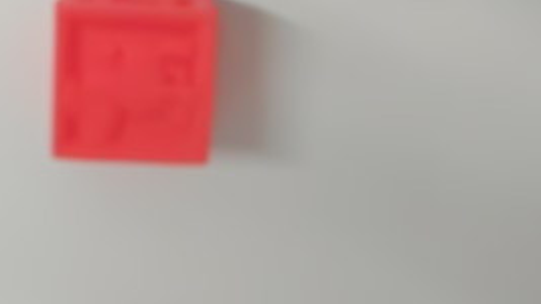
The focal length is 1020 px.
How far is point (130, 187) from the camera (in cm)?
40.8
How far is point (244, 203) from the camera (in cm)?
41.0
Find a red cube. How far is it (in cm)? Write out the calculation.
Pixel: (134, 49)
Edges: (56, 72), (212, 79)
Apparent span = √((212 − 56)² + (79 − 72)²) = 156 px
Real span ≈ 5.2 cm
Depth = focal length × real span / apparent span = 1020 × 5.2 / 156 = 34.0 cm
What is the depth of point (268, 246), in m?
0.415
